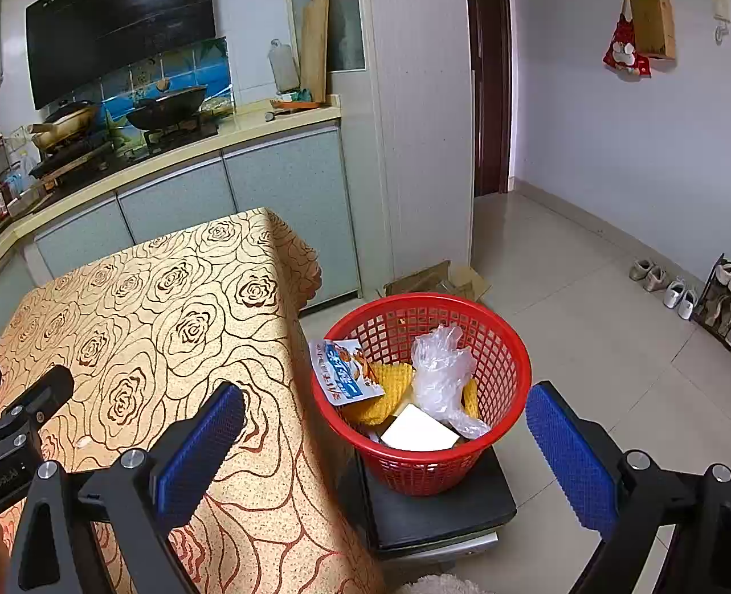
[INFO] point (x=580, y=504) depth from viewpoint: 6.5 cm
[INFO] point (x=361, y=297) depth from viewpoint: 144.4 cm
[INFO] point (x=239, y=17) depth from viewpoint: 105.9 cm
